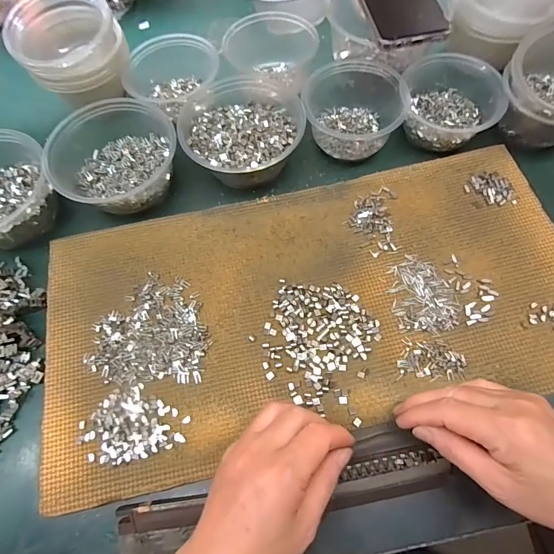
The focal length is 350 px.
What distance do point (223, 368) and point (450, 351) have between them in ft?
0.68

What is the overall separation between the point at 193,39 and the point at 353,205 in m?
0.28

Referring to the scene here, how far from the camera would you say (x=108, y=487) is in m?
0.29

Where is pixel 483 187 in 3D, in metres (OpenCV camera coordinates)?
(0.228, -0.099, 0.385)

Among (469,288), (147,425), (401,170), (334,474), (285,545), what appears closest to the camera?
(285,545)

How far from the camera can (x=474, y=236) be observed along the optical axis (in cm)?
36.7

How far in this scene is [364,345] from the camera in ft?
1.07

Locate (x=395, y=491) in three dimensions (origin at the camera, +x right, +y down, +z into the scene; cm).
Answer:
(9.8, 17.7, 28.5)

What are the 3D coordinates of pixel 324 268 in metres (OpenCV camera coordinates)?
(0.049, -0.008, 0.361)

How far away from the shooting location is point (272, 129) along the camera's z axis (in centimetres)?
38.6

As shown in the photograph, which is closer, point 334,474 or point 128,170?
point 334,474

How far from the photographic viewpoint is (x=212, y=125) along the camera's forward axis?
396mm

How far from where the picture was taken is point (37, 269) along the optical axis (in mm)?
385

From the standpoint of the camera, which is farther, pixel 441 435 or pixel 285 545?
pixel 441 435

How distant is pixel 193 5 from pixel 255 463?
25.72 inches

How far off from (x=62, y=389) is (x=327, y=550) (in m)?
0.27

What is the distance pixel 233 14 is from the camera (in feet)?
1.78

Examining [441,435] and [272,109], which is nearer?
[441,435]

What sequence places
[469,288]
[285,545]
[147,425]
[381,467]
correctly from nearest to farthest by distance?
[285,545] < [381,467] < [147,425] < [469,288]

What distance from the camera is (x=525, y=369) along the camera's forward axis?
310 millimetres

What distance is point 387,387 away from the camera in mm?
311

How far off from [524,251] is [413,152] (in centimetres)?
16.7

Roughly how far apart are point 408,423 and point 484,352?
0.371 ft
